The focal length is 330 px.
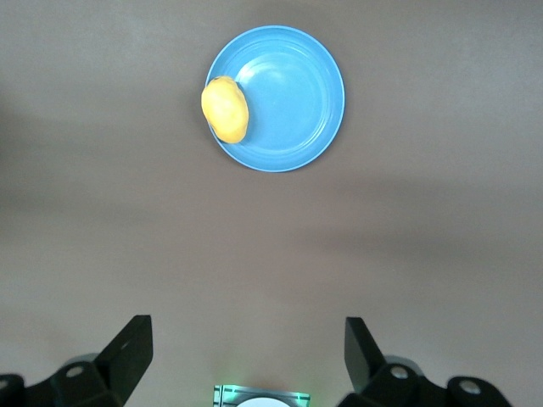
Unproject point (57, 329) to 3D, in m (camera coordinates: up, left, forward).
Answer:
(-0.241, 0.418, 0.628)

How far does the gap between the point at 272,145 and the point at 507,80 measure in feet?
1.161

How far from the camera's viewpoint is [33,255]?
1.899 ft

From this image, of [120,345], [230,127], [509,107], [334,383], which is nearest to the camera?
[120,345]

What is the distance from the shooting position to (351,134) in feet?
1.644

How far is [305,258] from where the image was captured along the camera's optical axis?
56.9 centimetres

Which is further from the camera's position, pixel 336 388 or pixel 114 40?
pixel 336 388

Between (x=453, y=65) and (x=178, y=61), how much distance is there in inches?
15.59

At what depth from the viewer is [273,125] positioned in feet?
1.628

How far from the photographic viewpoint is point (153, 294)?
59.9 centimetres

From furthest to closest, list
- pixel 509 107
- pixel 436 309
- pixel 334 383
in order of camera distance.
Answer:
1. pixel 334 383
2. pixel 436 309
3. pixel 509 107

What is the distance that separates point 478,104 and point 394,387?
1.678 ft

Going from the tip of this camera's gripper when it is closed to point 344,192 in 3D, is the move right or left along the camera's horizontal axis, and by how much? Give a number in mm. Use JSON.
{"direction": "right", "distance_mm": 124}

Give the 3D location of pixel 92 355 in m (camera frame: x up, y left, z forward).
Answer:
(-0.300, 0.361, 0.646)

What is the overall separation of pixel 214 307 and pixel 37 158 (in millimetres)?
386

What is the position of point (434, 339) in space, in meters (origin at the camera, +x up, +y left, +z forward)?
(-0.256, -0.306, 0.618)

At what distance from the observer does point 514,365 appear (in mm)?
633

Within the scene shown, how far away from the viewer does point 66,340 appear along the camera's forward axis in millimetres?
637

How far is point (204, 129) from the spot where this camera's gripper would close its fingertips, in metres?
0.393

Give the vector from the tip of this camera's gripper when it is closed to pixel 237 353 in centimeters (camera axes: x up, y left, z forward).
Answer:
(-23.0, 5.9, 47.4)

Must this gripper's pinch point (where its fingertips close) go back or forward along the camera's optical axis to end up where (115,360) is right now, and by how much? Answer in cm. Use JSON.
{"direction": "back", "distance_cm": 4.8}

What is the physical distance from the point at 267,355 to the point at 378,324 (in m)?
0.222

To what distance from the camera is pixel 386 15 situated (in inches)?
17.67

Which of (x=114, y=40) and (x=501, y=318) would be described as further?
(x=501, y=318)

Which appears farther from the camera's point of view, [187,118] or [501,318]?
[501,318]

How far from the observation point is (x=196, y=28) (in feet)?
1.504

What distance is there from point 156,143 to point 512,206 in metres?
0.583
